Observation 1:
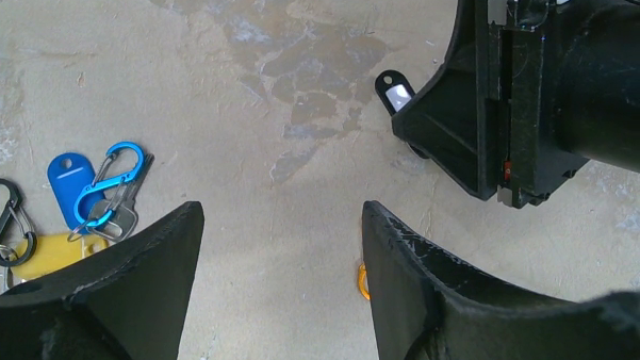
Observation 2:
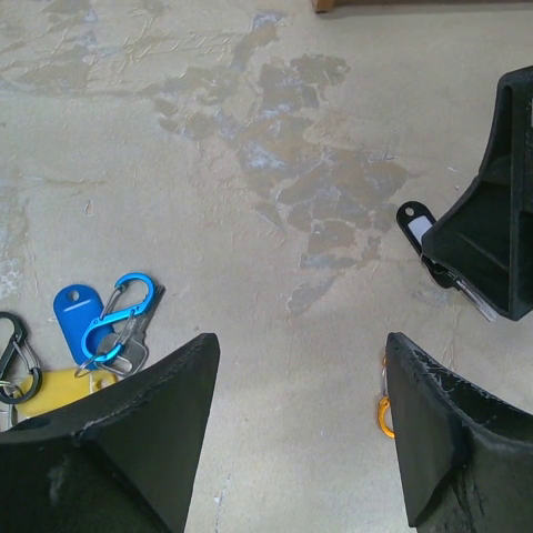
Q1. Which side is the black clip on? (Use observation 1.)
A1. Left

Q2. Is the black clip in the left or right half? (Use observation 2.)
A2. Left

